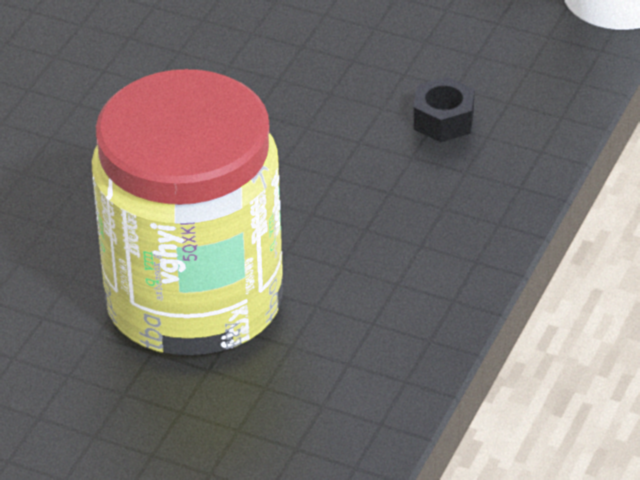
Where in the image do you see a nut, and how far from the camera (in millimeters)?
[443,119], 1223 millimeters

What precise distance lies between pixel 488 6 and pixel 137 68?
167 millimetres

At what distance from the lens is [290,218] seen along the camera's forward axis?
47.17 inches

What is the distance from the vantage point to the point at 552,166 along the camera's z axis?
121.9 cm

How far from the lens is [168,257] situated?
109.5cm

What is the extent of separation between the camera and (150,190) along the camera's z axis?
1.076 metres

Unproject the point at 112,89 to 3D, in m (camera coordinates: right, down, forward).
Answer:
(-0.094, -0.068, 1.263)

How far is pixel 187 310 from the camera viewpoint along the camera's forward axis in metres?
1.114

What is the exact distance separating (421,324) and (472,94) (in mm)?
133

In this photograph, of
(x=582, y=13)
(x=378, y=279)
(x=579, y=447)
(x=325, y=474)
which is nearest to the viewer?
(x=325, y=474)

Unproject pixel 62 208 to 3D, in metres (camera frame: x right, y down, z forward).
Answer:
(-0.111, -0.014, 1.206)

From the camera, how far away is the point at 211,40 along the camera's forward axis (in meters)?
1.287

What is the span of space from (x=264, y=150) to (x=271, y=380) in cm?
9.9

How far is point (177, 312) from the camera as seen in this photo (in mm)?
1115

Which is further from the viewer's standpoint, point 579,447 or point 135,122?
point 579,447

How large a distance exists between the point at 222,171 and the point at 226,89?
4.8cm

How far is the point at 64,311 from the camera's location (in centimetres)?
115.9

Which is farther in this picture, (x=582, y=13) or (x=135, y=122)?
(x=582, y=13)
